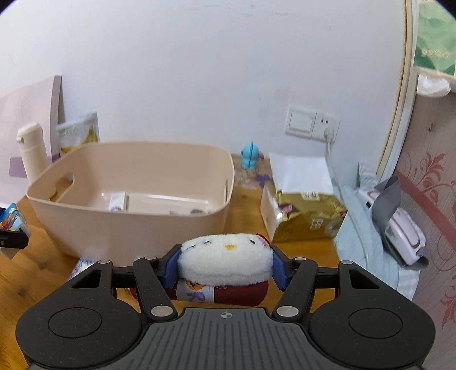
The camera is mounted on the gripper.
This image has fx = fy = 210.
<question>how far apart the gold bag at <305, 216> and the blue figurine at <251, 156>
I need it in centimetres. A rough figure will do.</question>
<answer>About 27 cm.</answer>
<question>Which is further into the scene, the gold bag at <305, 216> or the blue figurine at <251, 156>?</question>
<answer>The blue figurine.</answer>
<question>width check, the blue figurine at <251, 156> vs 2.2 cm: is it wider</question>
<answer>Yes.</answer>
